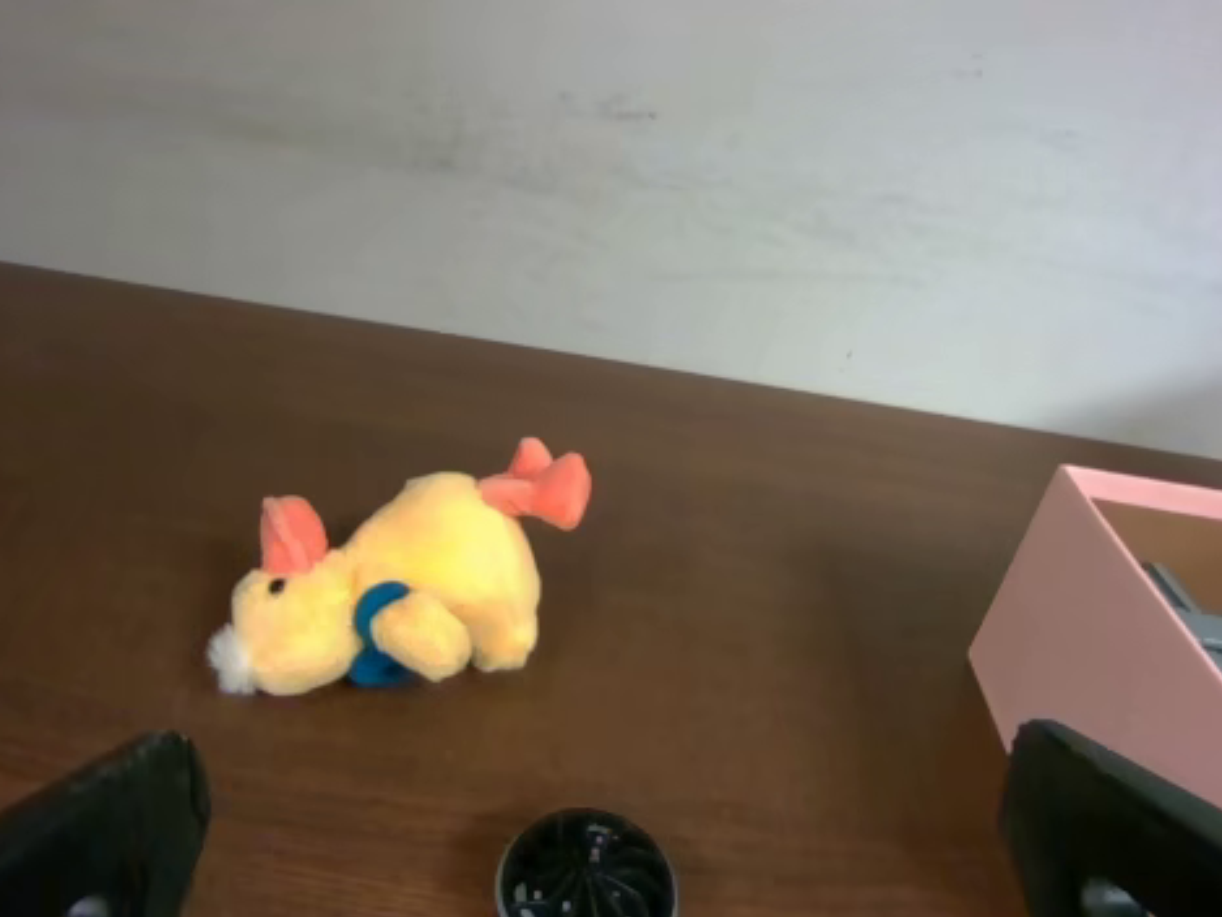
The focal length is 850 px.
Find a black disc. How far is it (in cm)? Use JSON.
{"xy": [587, 881], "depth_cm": 23.2}
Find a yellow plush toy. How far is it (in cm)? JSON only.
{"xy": [379, 610], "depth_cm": 29.2}
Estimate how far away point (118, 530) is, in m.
0.379
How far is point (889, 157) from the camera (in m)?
0.549
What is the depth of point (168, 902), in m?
0.088
